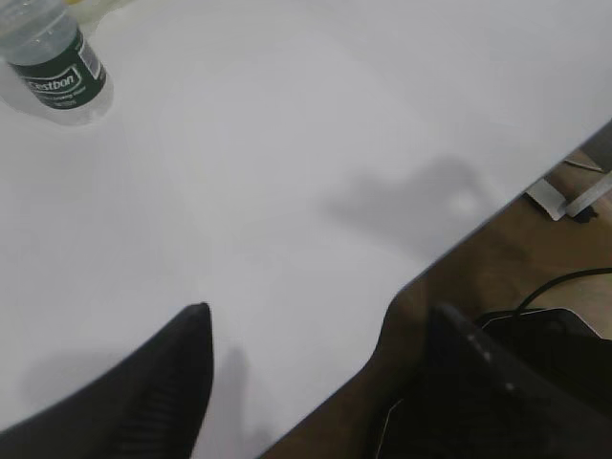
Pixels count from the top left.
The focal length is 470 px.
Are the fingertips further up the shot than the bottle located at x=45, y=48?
No.
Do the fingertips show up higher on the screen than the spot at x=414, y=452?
Yes.
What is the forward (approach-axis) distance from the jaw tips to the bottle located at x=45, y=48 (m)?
Estimated 0.256 m.
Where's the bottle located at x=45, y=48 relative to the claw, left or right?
The bottle located at x=45, y=48? left.
